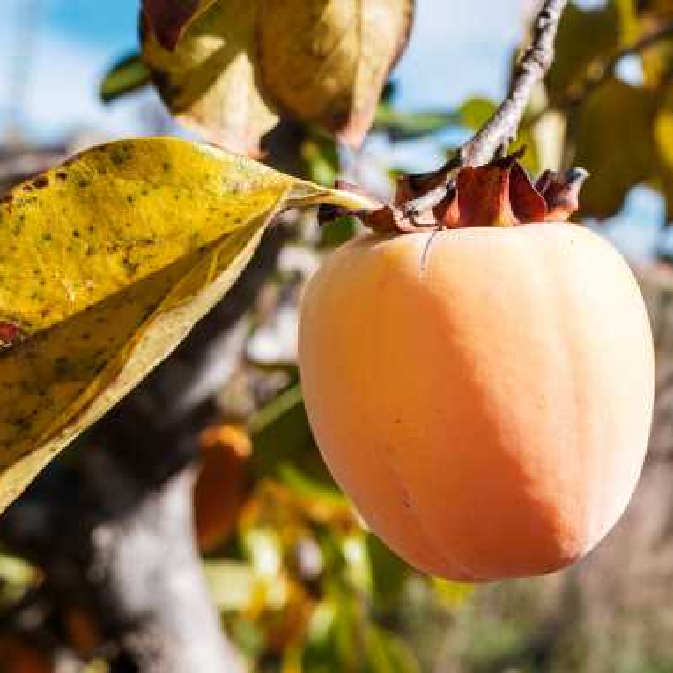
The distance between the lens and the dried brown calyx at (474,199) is 366 mm.
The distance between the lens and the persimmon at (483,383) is 355 mm.
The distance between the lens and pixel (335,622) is 807 mm.
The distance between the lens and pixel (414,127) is 590 mm.
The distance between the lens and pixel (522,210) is 374 mm.
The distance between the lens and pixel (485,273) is 357 mm.
